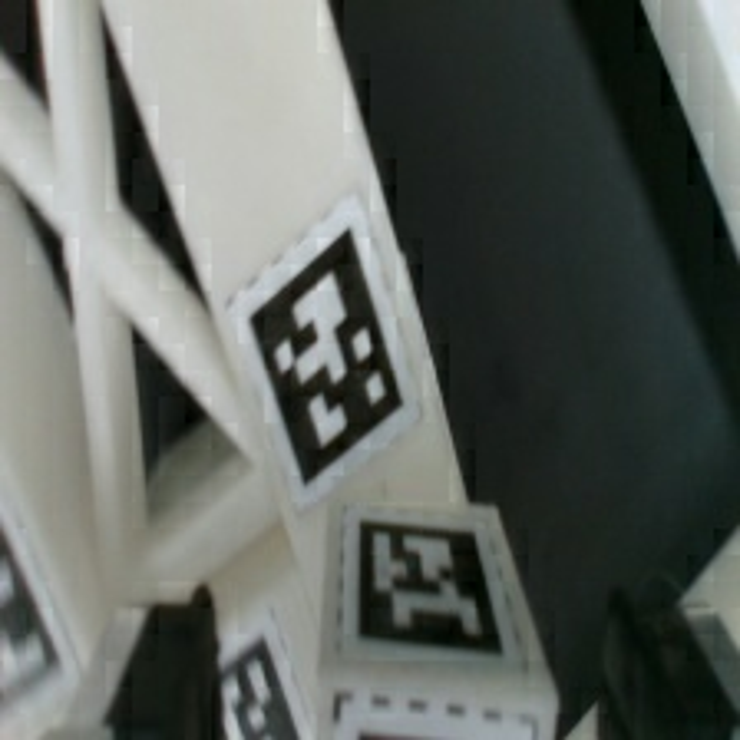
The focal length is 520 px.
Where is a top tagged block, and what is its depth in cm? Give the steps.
Location: (318, 332)
Edge pixels: (257, 375), (395, 329)
Apparent size = sqrt((395 - 257)^2 + (375 - 329)^2) = 145 px
True size ≈ 2.5 cm
Distance = focal length * true size / apparent size = 520 * 2.5 / 145 = 9.0 cm
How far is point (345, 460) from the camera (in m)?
0.094
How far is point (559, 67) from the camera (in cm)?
17.7
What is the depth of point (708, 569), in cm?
21.4
